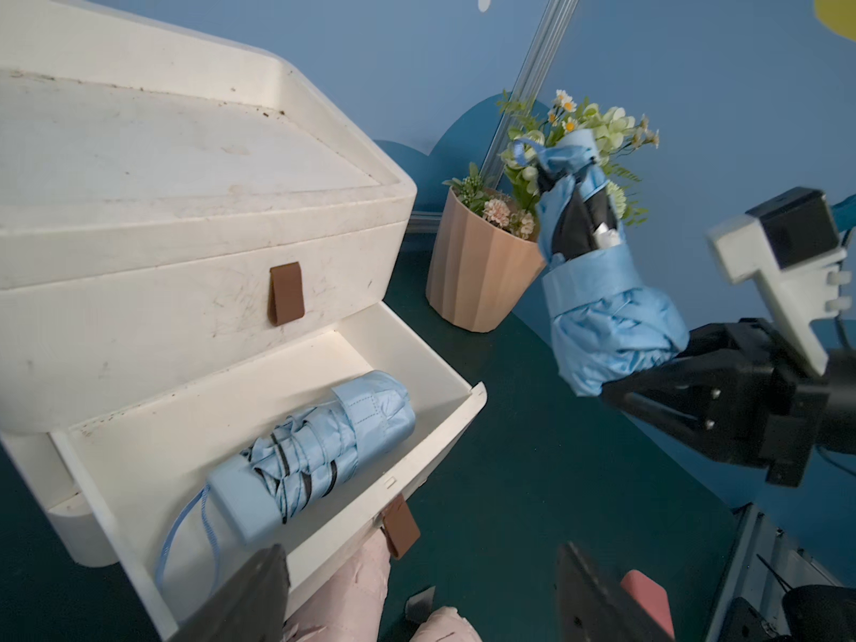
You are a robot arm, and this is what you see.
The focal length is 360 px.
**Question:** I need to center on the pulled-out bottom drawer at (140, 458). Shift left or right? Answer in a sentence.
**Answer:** It's left for the pulled-out bottom drawer.

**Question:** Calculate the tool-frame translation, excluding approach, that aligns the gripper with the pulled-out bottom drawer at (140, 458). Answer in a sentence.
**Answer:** You'd move 18.7 cm left and 8.3 cm down.

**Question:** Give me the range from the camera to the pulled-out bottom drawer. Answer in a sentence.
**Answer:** The pulled-out bottom drawer sits about 23.8 cm away.

